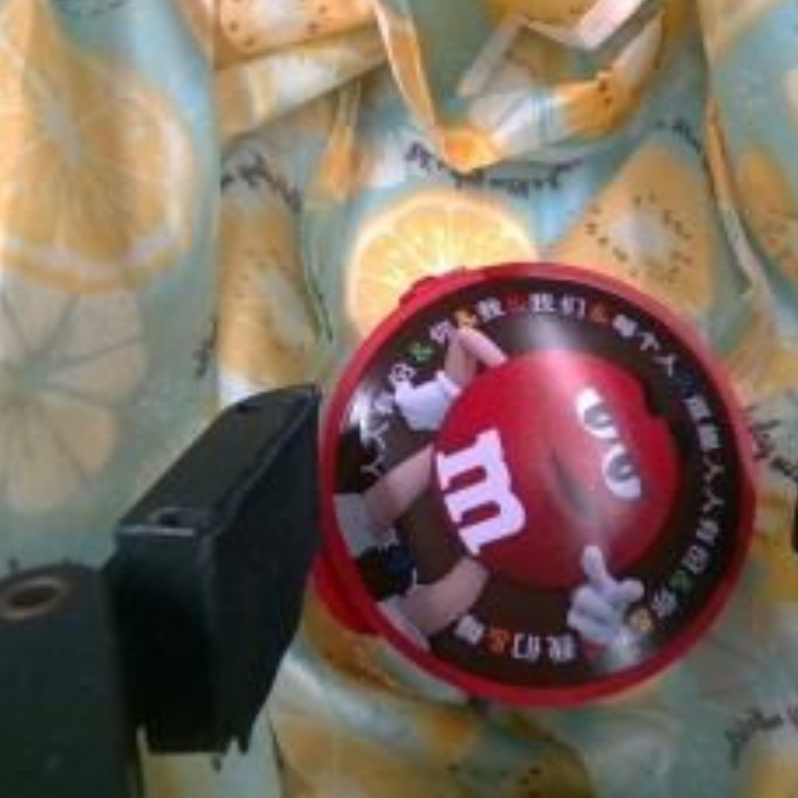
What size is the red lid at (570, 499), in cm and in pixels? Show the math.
Physical size ≈ 5.7 cm
Endpoints: (340, 384), (734, 581)
Apparent size = √((734 − 340)² + (581 − 384)²) = 441 px
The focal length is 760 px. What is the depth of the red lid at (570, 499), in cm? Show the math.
Distance = focal length × physical size ÷ apparent size = 760 × 5.7 ÷ 441 = 9.8 cm
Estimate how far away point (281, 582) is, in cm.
8.0
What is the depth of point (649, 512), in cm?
10.8
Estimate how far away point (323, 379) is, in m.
0.169
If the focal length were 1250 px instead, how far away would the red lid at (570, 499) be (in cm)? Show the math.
Distance = focal length × physical size ÷ apparent size = 1250 × 5.7 ÷ 441 = 16.2 cm
